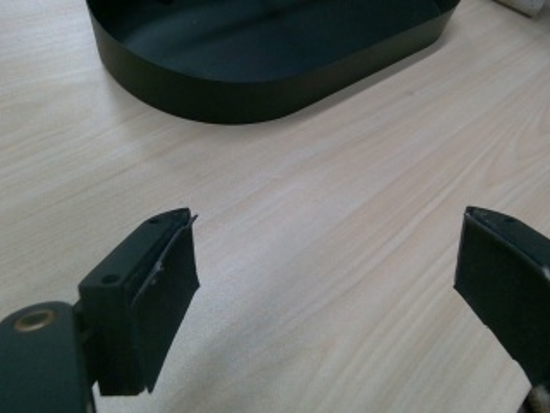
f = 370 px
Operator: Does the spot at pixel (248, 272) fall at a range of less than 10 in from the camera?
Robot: Yep.
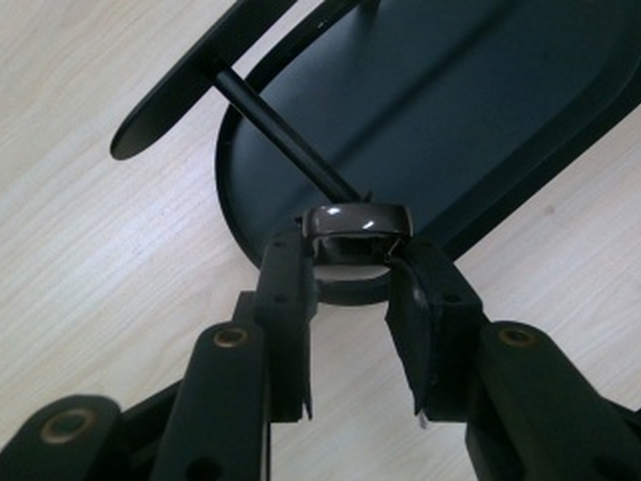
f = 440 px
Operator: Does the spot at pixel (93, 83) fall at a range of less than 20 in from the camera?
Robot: Yep.
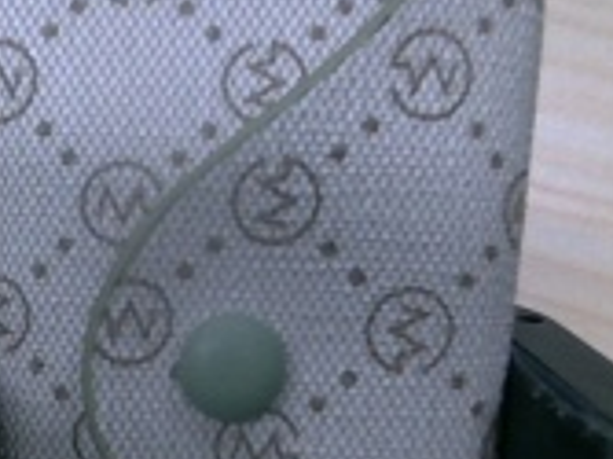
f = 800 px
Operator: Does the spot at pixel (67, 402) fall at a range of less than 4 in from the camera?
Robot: Yep.
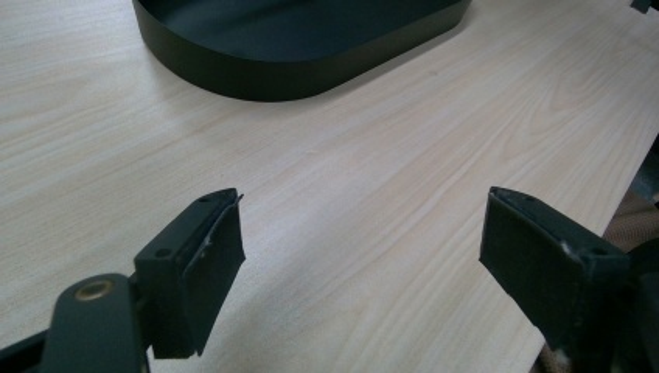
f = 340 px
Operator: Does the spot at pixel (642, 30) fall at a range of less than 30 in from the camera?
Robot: Yep.
